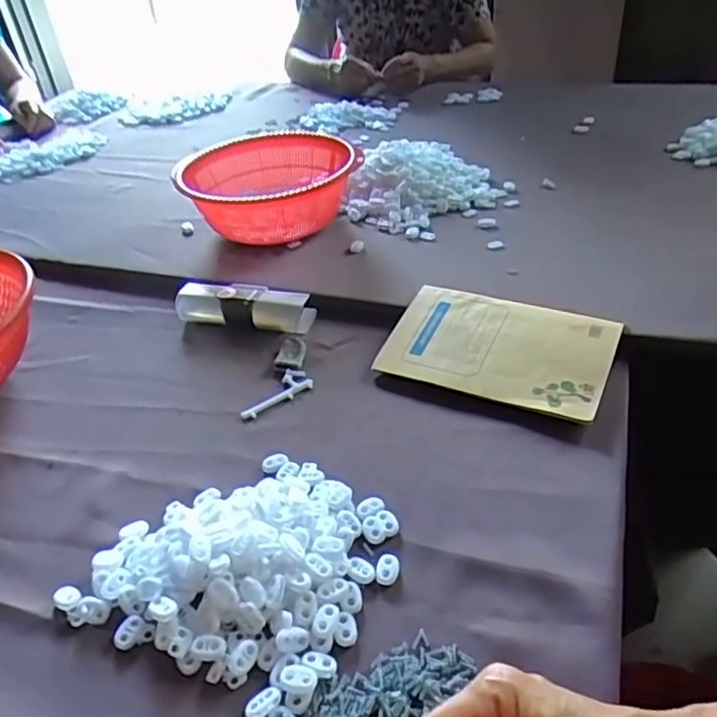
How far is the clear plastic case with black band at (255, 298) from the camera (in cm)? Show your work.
Edges: (175, 298), (315, 314)
True span ≈ 15.8 cm
Span in the image = √((315 − 175)² + (314 − 298)²) = 141 px
Focal length ≈ 620 px
Depth = focal length × true span / span in the image = 620 × 15.8 / 141 = 69.5 cm
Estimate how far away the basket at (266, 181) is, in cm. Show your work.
Edges: (170, 176), (359, 163)
True span ≈ 26.0 cm
Span in the image = √((359 − 170)² + (176 − 163)²) = 189 px
Depth = focal length × true span / span in the image = 620 × 26.0 / 189 = 85.3 cm
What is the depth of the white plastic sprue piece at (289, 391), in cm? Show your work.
Edges: (240, 417), (311, 378)
True span ≈ 7.8 cm
Span in the image = √((311 − 240)² + (417 − 378)²) = 81 px
Depth = focal length × true span / span in the image = 620 × 7.8 / 81 = 59.7 cm
